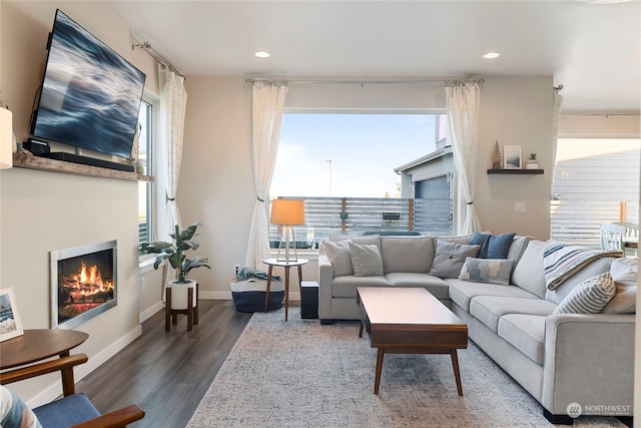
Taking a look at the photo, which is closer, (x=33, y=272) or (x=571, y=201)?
(x=33, y=272)

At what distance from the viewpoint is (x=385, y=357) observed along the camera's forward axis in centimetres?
304

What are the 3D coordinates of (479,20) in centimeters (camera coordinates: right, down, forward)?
(136, -165, 329)

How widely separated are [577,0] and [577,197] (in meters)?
4.48

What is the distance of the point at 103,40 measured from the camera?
299cm

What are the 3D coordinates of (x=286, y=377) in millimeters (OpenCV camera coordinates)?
(-233, 1135, 2682)

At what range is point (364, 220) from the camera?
5.15 m

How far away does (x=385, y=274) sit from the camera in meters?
4.30

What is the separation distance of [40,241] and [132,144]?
131 centimetres

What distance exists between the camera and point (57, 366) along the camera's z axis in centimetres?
153

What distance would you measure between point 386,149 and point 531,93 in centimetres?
189

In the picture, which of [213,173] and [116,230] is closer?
[116,230]

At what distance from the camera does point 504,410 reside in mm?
2281

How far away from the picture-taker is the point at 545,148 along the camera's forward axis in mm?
4828

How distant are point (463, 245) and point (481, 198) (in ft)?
2.96

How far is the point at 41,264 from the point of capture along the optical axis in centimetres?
229

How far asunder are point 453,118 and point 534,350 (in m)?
3.17

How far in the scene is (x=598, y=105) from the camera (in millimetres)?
6082

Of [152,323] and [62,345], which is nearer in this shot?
[62,345]

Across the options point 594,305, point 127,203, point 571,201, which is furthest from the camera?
point 571,201

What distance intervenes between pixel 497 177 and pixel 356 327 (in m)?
2.66

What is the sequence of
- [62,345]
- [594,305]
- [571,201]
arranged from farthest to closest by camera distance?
1. [571,201]
2. [594,305]
3. [62,345]

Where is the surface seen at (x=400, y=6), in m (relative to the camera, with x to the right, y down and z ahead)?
(0.63, -1.64, 3.05)
